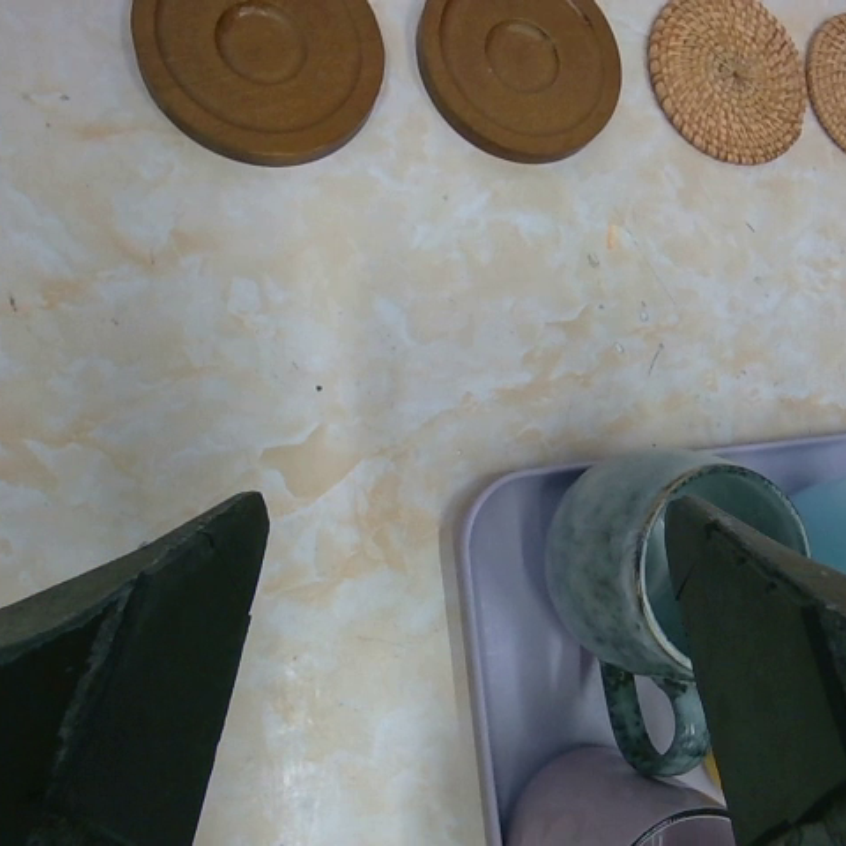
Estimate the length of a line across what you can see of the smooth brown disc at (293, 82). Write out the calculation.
True span ≈ 10.3 cm
Edges: (145, 82), (381, 82)
Apparent span = 381 − 145 = 236 px
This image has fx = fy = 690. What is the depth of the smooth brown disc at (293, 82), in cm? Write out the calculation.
Distance from the camera = focal length × true span / apparent span = 690 × 10.3 / 236 = 30.1 cm
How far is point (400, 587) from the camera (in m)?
0.308
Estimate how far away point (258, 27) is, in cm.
31.1
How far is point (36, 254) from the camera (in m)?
0.278
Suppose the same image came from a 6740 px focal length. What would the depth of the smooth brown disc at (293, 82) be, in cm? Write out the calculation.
Distance from the camera = focal length × true span / apparent span = 6740 × 10.3 / 236 = 294.2 cm
